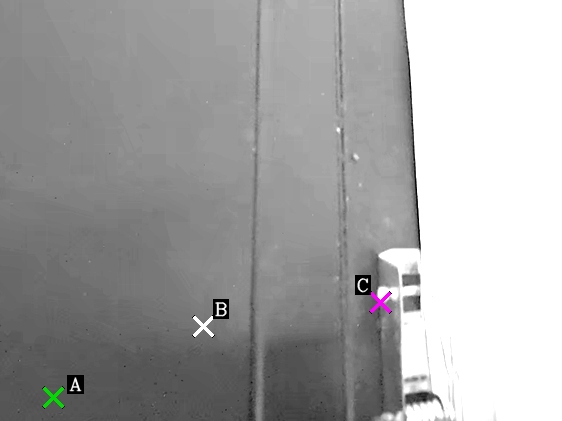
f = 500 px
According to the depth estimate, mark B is 9.7 centimeters from the camera.
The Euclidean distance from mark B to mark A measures 2.2 centimeters.
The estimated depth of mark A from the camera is 8.9 centimeters.
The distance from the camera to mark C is 10.8 centimeters.
